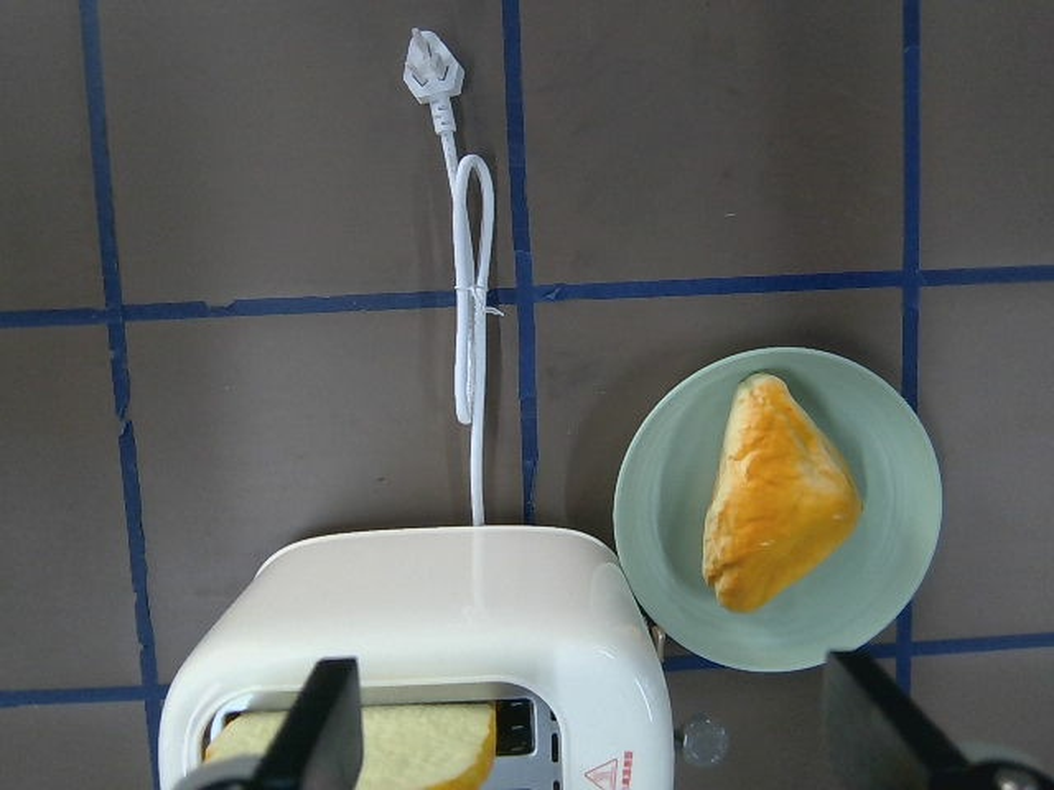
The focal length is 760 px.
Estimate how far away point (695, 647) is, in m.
0.462
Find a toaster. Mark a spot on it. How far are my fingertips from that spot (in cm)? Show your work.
Where the fingertips would meet: at (588, 676), depth ~ 16.0 cm
Toaster: at (517, 618), depth ~ 34.0 cm
Forward = object depth - fingertip depth = 34.0 - 16.0 = 18.0 cm
Right of the fingertips ~ -1.9 cm
Down from the fingertips ~ 4.2 cm
Straight-line distance = sqrt(forward**2 + right**2 + down**2) = sqrt(18.0**2 + (-1.9)**2 + 4.2**2) = 18.6 cm
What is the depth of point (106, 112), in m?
0.442
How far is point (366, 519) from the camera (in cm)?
47.3
